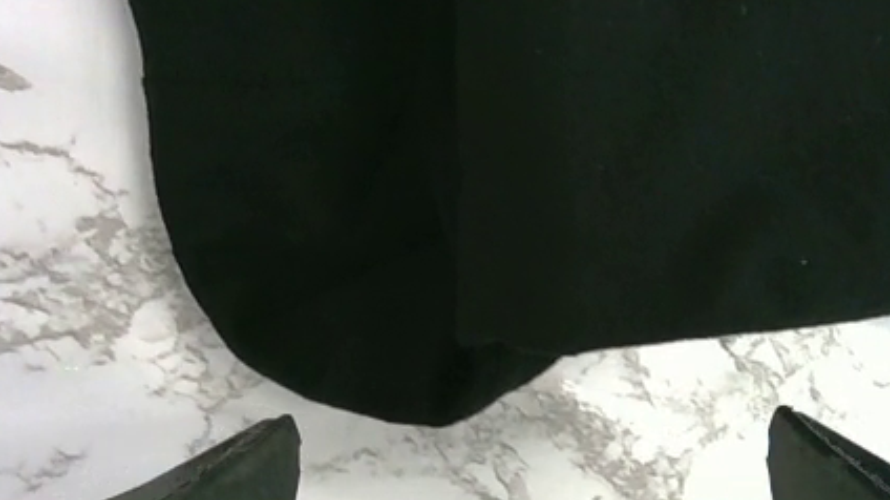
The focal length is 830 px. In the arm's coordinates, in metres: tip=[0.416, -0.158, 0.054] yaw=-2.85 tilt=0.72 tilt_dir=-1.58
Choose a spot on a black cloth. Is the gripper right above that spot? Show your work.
Black cloth: pixel (576, 177)
Going straight down, the gripper lands at: (494, 391)
Gap right in the image ≈ 0.014 m
Gap up in the image ≈ 0.045 m
Image right, in the arm's axes = (cos(yaw), sin(yaw)) = (cos(-2.85), sin(-2.85)) = (-0.958, -0.287)
Image up, in the arm's axes = (-sin(yaw), cos(yaw)) = (0.287, -0.958)
Move = gap right × image right + gap up × image up = 0.014 × (-0.958, -0.287) + 0.045 × (0.287, -0.958) = (0.000, -0.047) m
New position = tip + move = (0.416, -0.158) + (0.000, -0.047) = (0.416, -0.205) m
Length of the move = √(0.000² + (-0.047)²) = 0.047 m
Lined up (within 0.02 m)? 0.047 ≥ 0.02, so no
